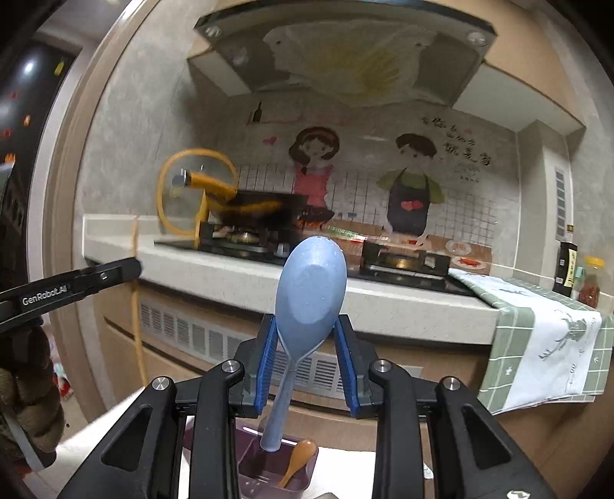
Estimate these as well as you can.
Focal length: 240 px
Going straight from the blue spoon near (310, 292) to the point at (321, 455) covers 400 mm.
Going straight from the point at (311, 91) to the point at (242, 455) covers 1152 mm.
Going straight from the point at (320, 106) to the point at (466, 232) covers 771 mm.
